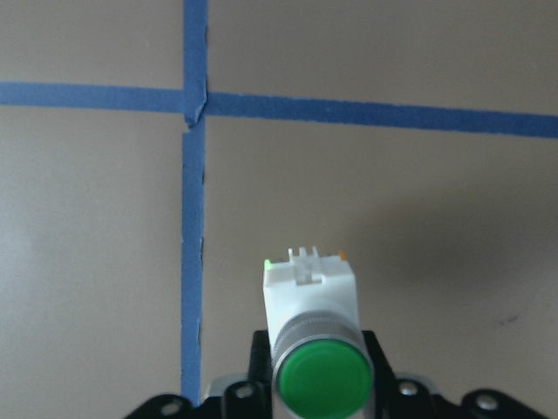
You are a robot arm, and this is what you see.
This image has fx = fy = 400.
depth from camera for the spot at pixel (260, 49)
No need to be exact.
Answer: Approx. 7 inches.
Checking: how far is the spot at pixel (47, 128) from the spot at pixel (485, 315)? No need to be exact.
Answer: Approx. 9 inches.
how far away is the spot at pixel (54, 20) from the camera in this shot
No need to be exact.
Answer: Approx. 7 inches.
